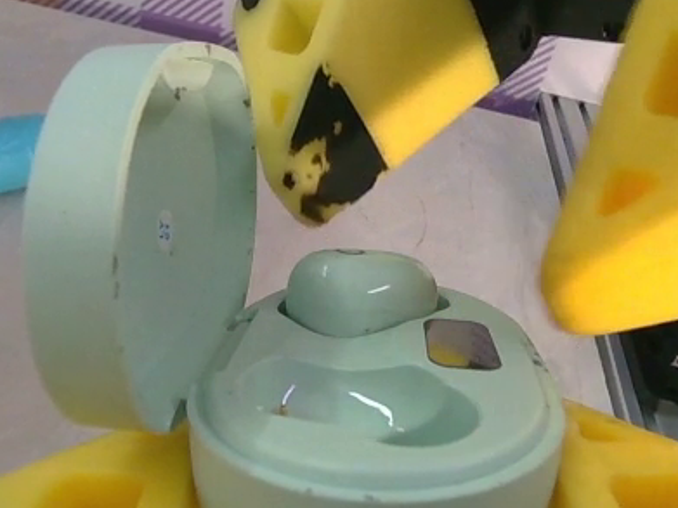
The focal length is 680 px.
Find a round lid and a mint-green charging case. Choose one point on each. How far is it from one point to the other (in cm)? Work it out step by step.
Round lid: pixel (141, 207), depth ~ 6.6 cm
Mint-green charging case: pixel (375, 458), depth ~ 5.6 cm
Gap in the image plane ~ 3.1 cm
Depth gap = 6.6 - 5.6 = 1.0 cm
Distance = sqrt(gap in the image plane**2 + depth gap**2) = sqrt(3.1**2 + 1.0**2) = 3.3 cm
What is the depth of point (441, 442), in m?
0.06
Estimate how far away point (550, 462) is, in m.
0.06
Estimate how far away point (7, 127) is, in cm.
41.3
